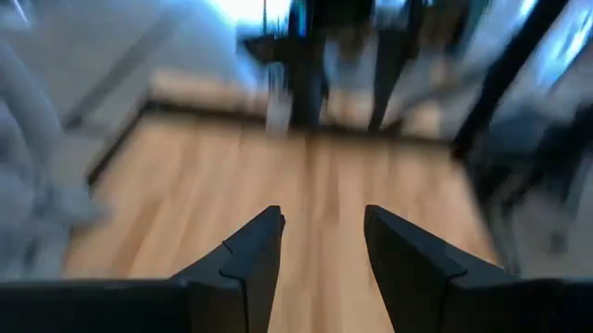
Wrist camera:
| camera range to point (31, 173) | 390 mm |
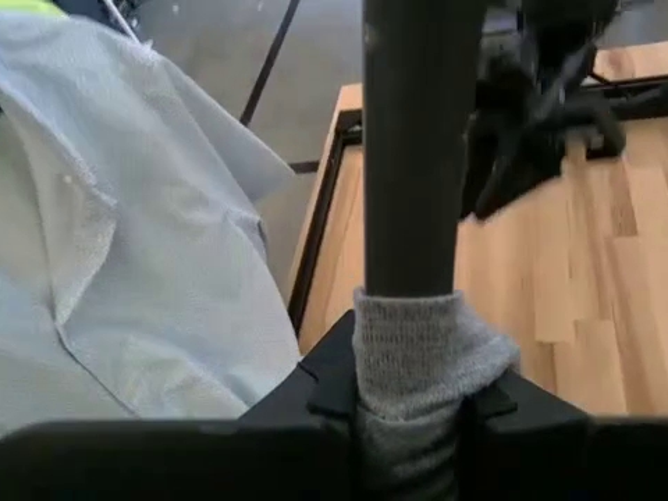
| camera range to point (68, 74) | 388 mm |
